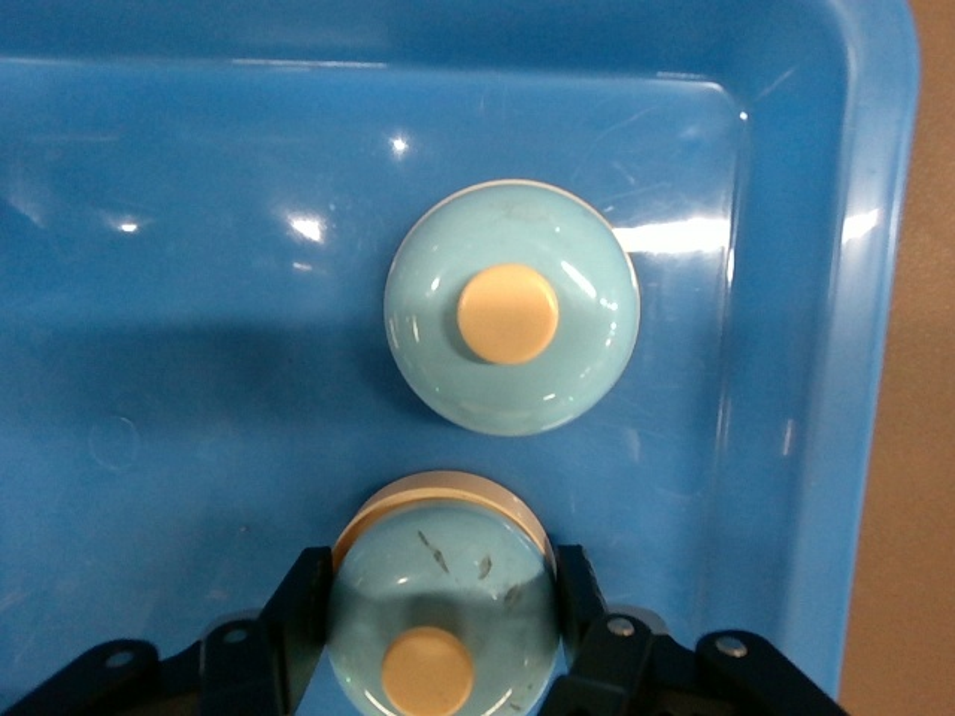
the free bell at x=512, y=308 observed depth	11.3 centimetres
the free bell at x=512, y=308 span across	5.7 centimetres
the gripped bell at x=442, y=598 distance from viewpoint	12.6 centimetres
